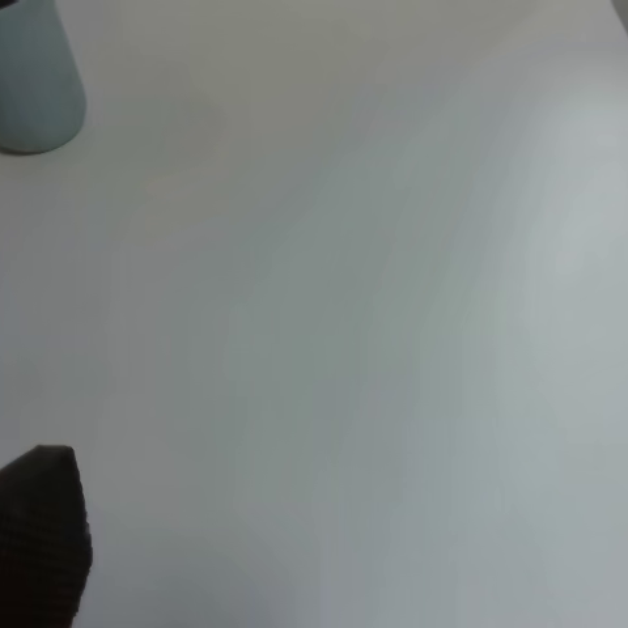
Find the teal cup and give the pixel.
[24, 79]
